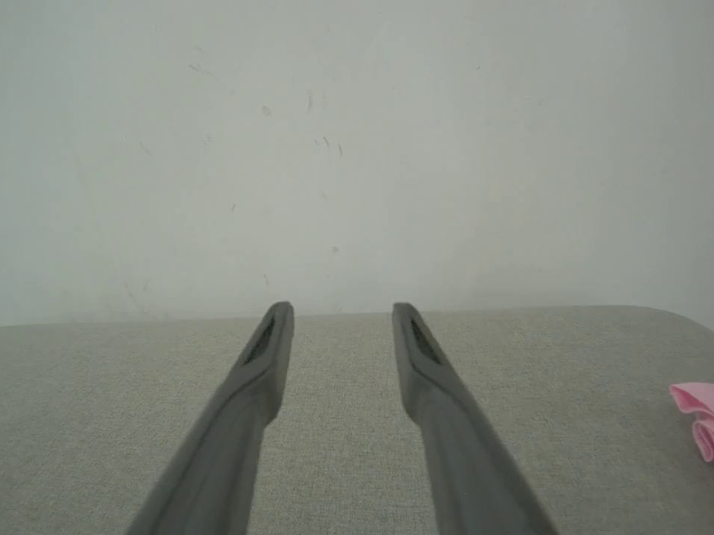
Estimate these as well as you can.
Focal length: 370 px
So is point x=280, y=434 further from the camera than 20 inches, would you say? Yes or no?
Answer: no
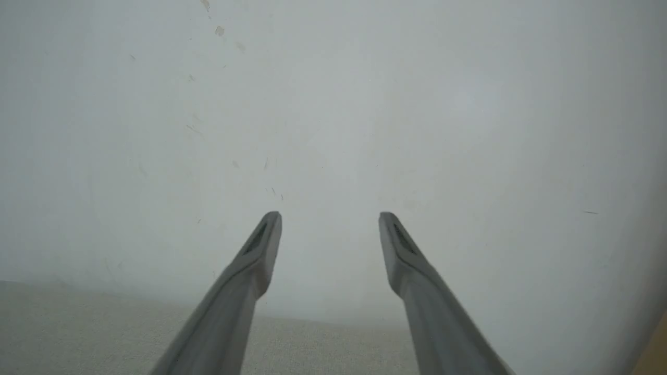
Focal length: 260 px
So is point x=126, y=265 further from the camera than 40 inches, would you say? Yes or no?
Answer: no
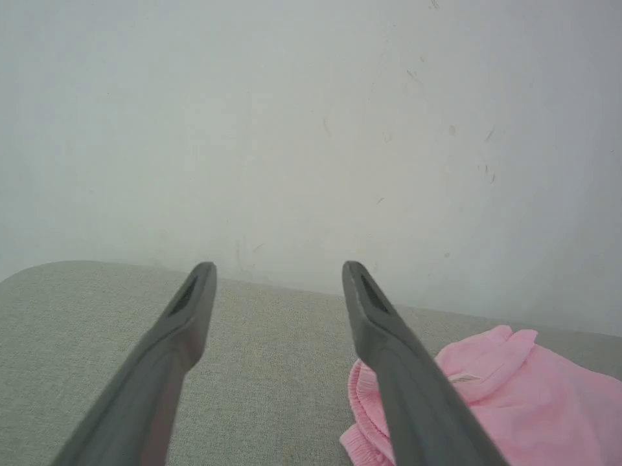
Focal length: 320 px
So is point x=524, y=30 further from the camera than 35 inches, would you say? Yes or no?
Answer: no
